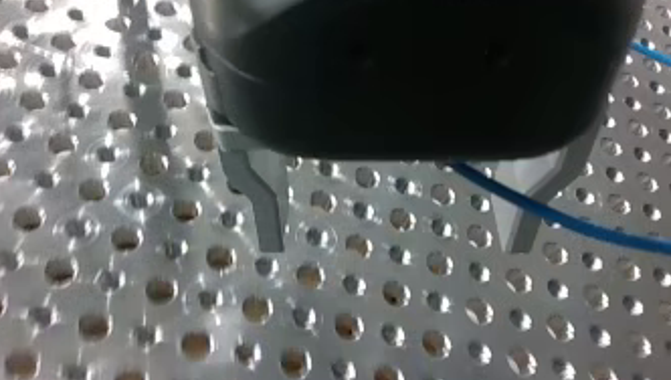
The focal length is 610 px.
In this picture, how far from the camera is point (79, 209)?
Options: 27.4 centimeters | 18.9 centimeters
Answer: 18.9 centimeters
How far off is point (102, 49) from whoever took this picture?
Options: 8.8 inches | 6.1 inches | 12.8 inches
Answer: 8.8 inches
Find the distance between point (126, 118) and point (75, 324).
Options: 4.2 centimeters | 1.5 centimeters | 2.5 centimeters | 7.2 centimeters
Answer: 7.2 centimeters
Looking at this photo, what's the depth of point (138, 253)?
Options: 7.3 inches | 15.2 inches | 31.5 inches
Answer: 7.3 inches
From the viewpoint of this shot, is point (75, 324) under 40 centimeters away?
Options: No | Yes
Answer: Yes
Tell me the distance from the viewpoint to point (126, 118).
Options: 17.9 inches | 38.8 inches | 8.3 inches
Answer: 8.3 inches
